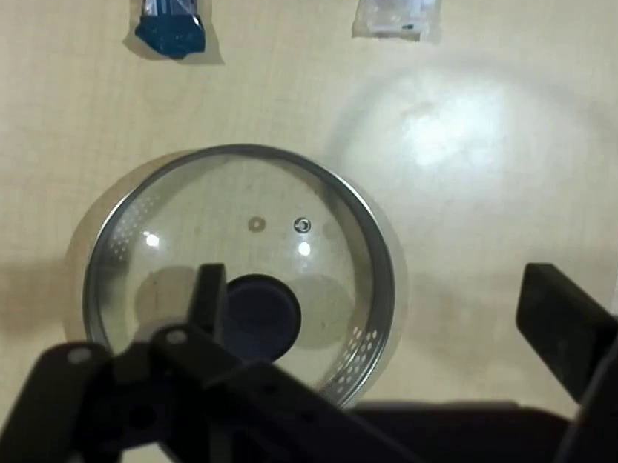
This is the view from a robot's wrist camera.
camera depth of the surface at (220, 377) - 94 millimetres
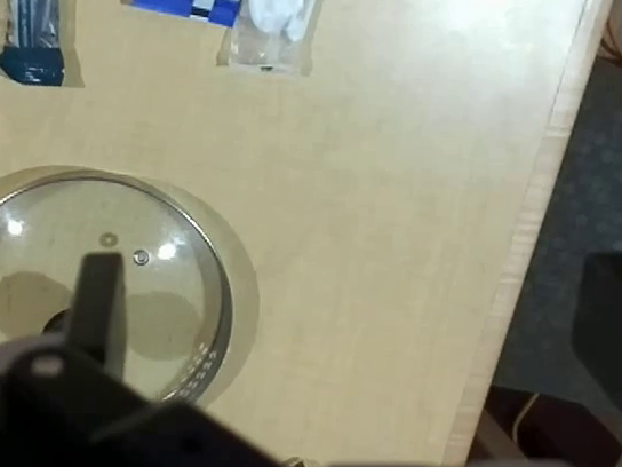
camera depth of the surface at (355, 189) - 619 millimetres
